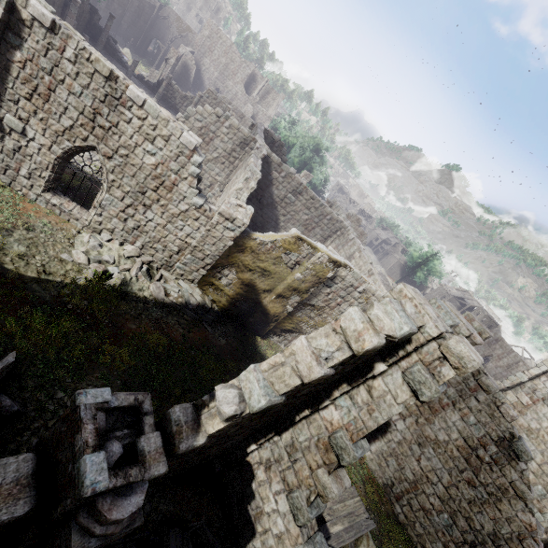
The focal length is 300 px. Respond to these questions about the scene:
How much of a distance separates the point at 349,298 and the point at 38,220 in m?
14.5

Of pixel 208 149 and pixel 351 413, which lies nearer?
pixel 351 413

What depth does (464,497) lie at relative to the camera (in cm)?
1274

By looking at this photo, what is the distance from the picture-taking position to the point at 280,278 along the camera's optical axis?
49.1 feet

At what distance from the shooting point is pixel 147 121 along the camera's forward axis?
11.0 m

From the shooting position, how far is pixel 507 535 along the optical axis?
11.8 m

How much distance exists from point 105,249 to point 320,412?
35.8ft

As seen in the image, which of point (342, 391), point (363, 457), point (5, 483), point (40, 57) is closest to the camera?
point (5, 483)

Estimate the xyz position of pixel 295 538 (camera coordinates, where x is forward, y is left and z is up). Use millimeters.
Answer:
(7338, -521, -6497)

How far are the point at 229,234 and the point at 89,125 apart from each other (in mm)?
6562

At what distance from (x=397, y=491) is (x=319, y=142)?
226ft

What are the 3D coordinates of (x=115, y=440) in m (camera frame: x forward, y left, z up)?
(4.46, 2.40, -2.51)

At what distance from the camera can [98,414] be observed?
14.4 ft

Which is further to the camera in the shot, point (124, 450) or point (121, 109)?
point (121, 109)

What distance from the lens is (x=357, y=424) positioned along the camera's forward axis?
275 inches

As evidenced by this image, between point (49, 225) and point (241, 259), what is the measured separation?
26.4ft

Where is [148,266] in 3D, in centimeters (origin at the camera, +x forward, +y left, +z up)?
(1414, 599, 37)

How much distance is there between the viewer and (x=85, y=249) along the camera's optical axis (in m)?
12.2

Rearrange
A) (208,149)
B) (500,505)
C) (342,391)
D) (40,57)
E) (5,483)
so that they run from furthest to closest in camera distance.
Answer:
(208,149) → (500,505) → (40,57) → (342,391) → (5,483)

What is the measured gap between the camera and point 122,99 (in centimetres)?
1058

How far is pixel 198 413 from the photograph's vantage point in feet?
18.5

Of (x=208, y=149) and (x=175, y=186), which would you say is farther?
(x=208, y=149)

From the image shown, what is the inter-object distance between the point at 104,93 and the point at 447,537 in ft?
72.9
